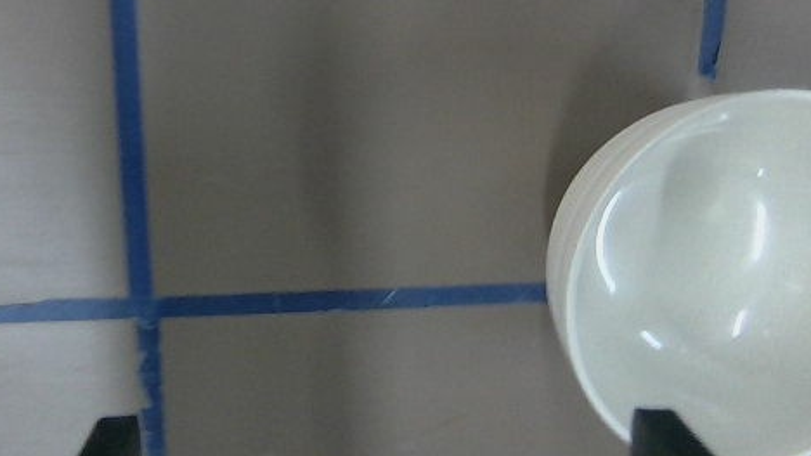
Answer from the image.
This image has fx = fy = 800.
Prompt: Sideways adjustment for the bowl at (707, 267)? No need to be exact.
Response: 17 cm to the right.

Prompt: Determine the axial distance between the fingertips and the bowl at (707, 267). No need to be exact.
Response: 21 cm.

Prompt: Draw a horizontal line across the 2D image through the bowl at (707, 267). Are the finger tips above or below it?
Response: Below.

